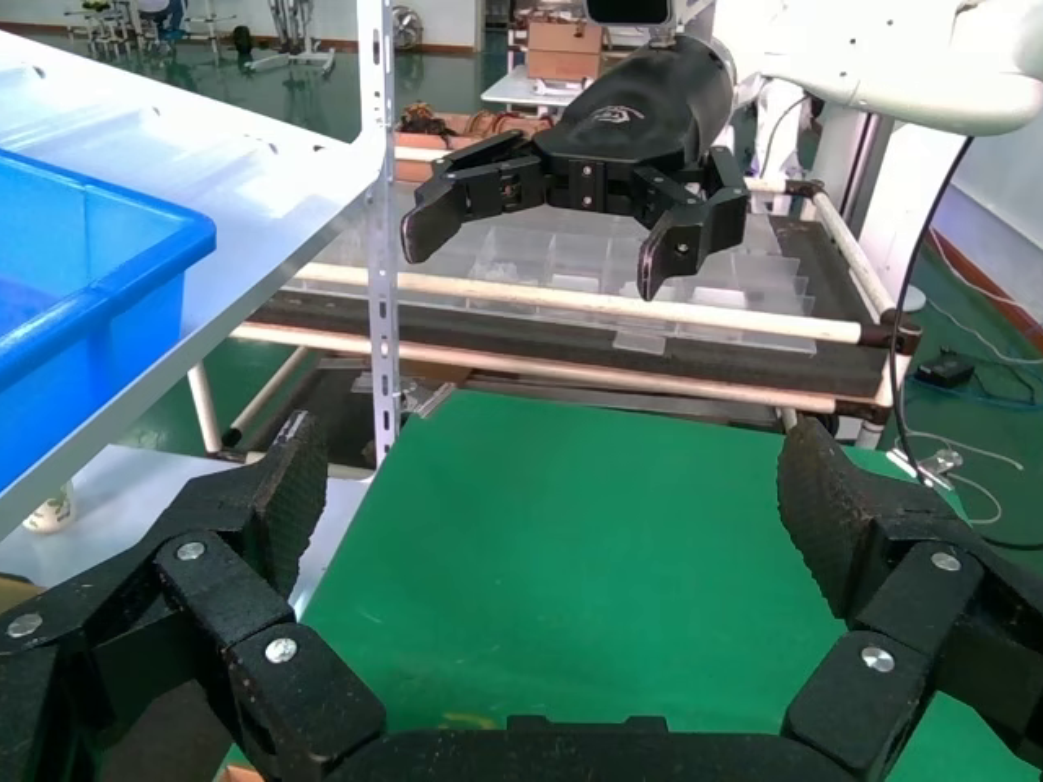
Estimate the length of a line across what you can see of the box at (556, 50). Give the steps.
Physical size ≈ 27.2 cm
Endpoints: (529, 49), (600, 53)
Apparent size = sqrt((600 - 529)^2 + (53 - 49)^2) = 71 px
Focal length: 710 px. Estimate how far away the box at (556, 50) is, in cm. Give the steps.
Distance from the camera = focal length * physical size / apparent size = 710 * 27.2 / 71 = 272.0 cm
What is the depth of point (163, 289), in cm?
31.3
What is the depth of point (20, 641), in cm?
9.0
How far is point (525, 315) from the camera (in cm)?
89.8
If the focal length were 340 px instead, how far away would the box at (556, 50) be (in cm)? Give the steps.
Distance from the camera = focal length * physical size / apparent size = 340 * 27.2 / 71 = 130.3 cm
